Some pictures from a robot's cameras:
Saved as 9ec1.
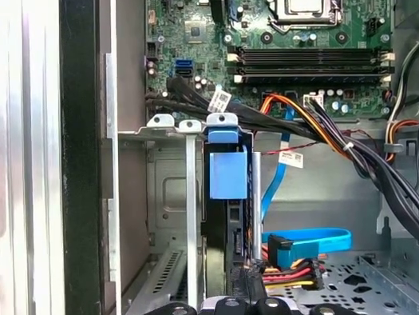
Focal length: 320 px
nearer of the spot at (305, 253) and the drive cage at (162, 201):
The spot at (305, 253).
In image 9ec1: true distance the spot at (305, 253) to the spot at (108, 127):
11.9 cm.
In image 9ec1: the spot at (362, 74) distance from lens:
30.1 cm.
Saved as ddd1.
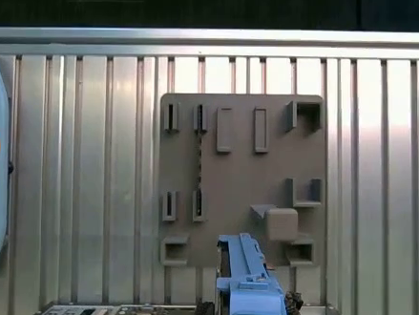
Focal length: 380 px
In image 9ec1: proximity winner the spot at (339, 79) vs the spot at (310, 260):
The spot at (310, 260).
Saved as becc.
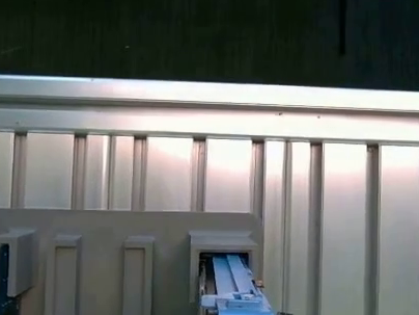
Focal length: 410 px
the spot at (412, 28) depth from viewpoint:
113.6 cm.
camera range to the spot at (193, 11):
110.9 cm.
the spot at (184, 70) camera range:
109.4 cm.
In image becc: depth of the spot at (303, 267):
27.5 cm.
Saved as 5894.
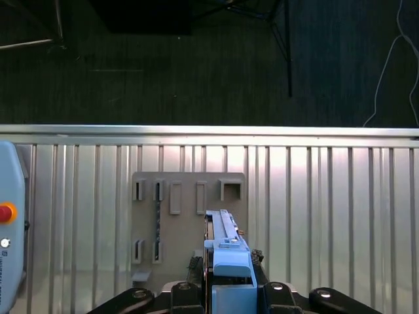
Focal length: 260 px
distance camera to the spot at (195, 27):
131.2 cm.
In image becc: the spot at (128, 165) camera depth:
27.4 cm.
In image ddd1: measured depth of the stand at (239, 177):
47.4 cm.
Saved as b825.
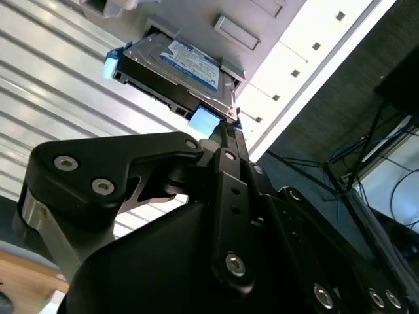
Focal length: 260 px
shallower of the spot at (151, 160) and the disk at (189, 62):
The spot at (151, 160).
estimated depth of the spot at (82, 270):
5.8 cm.
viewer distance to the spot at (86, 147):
8.7 cm.
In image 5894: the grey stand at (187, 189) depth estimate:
47.1 cm.
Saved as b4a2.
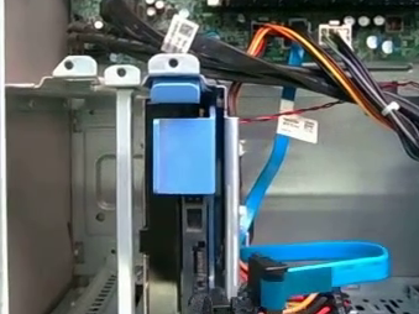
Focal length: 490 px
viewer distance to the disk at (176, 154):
16.8 cm.
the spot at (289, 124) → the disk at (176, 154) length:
11.2 cm.
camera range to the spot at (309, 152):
32.5 cm.
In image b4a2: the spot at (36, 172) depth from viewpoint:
25.6 cm.
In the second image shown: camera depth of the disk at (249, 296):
13.4 cm.
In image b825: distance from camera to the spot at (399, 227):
144.3 cm.
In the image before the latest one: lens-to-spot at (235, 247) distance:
7.2 cm.
